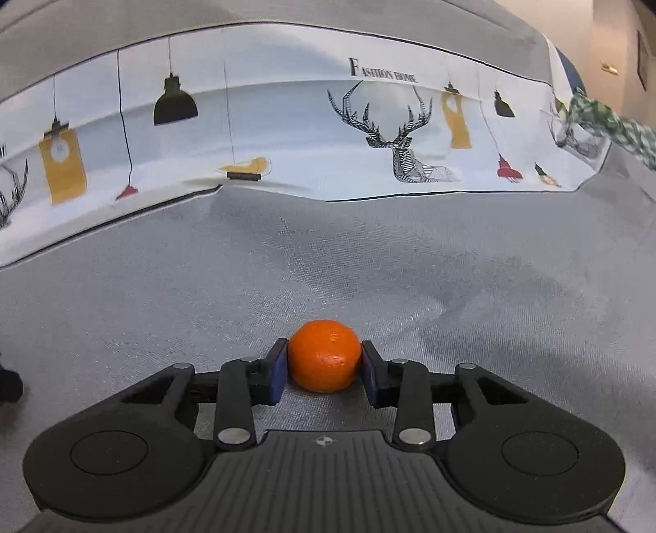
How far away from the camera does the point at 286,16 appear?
0.29m

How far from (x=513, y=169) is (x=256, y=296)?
1.779 feet

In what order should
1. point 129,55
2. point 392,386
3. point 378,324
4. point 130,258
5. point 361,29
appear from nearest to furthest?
1. point 392,386
2. point 378,324
3. point 130,258
4. point 129,55
5. point 361,29

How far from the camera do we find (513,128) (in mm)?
491

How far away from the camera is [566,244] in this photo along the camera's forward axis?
288 mm

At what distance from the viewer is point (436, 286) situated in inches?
7.42

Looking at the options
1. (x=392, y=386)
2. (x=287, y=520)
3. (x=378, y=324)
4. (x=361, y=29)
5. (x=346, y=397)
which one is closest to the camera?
(x=287, y=520)

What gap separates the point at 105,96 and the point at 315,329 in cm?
36.9

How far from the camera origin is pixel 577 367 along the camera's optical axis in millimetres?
123

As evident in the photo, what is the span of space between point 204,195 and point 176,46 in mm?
210

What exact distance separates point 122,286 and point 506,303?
25.1 centimetres

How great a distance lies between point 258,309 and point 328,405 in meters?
0.07

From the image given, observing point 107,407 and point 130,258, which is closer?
point 107,407

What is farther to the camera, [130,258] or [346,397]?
[130,258]

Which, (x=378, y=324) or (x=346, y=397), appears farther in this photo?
(x=378, y=324)

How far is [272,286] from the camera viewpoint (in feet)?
0.64

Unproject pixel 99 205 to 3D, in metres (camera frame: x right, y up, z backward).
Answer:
(-0.248, 0.076, -0.263)

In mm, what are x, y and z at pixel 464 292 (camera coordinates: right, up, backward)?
(87, -11, -179)

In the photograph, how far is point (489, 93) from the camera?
464 mm

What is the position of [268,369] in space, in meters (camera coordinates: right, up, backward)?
(-0.020, -0.032, -0.100)

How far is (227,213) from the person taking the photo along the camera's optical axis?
24.3cm

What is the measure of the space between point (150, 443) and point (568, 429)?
9.2cm

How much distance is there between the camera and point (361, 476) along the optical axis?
46mm
